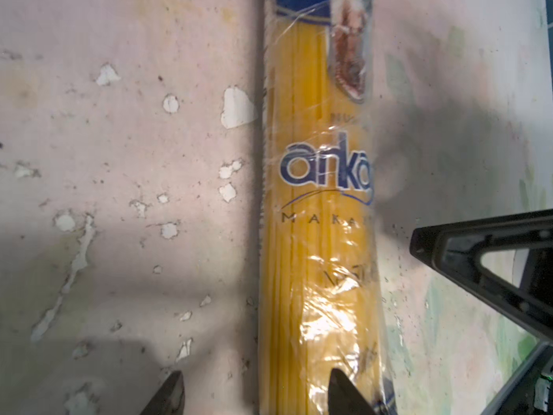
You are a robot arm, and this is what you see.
Along the camera's viewing axis, the yellow pasta package is 4.1 inches out.
To point straight at the yellow pasta package, the robot's hand shifts in its camera picture up.
Taken left-right from the claw, the yellow pasta package is located 1.0 inches to the right.
